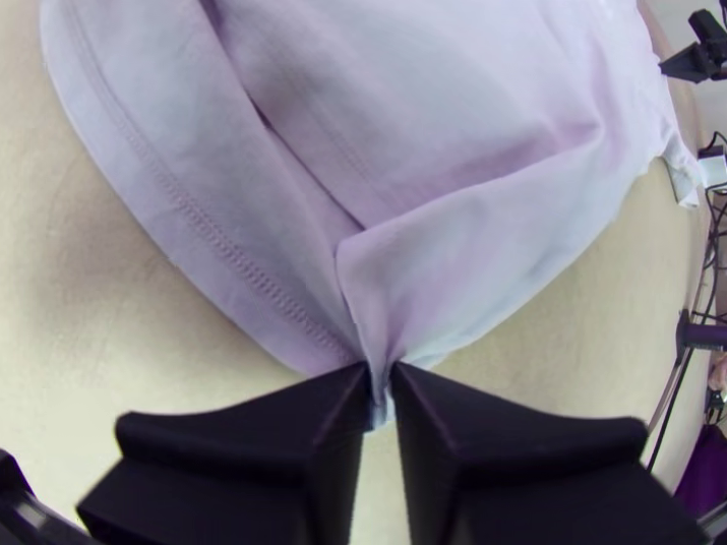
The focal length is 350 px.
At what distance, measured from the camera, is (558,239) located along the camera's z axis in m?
0.148

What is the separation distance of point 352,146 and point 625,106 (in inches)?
8.80

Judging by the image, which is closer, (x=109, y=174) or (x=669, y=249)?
(x=109, y=174)

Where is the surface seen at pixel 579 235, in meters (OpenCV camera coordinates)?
(0.112, -0.020, 0.158)

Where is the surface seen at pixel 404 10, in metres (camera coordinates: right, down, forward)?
(0.015, -0.109, 0.116)

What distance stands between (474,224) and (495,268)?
0.76 inches

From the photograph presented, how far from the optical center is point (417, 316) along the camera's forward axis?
115 mm

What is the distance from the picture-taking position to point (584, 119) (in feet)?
0.541

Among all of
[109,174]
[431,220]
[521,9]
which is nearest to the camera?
[109,174]

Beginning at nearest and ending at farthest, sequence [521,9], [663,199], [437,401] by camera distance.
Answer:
[437,401] < [521,9] < [663,199]

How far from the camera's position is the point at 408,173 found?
0.123 m

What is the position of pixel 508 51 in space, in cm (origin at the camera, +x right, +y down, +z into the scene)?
(7.4, -11.7, 14.6)

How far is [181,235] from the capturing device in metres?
0.094

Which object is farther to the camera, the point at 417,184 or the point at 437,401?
the point at 417,184

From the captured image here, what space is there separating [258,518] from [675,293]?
40.1 cm

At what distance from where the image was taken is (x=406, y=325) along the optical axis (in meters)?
0.114

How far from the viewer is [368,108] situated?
0.374ft

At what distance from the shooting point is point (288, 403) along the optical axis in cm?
6.3

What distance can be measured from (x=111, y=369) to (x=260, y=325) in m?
0.052

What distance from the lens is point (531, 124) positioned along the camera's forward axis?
0.141 m

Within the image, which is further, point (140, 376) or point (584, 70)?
point (584, 70)

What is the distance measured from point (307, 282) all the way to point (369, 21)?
102 millimetres
